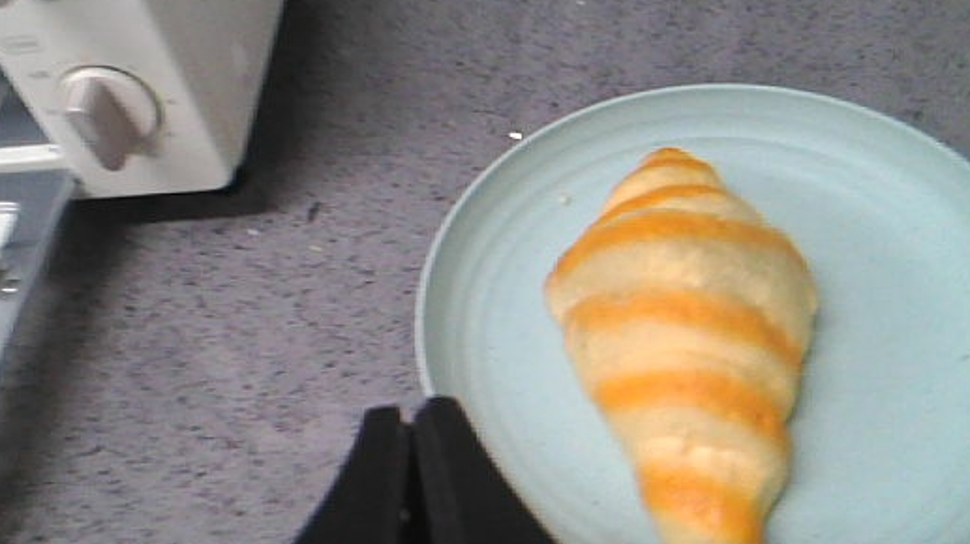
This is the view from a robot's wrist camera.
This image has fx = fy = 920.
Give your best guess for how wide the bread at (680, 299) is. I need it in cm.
7.4 cm.
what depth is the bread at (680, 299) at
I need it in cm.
27.6 cm.
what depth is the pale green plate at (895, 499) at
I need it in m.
0.270 m.
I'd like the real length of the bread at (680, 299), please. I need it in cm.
11.2 cm.
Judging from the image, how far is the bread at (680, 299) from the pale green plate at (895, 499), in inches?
3.3 in.
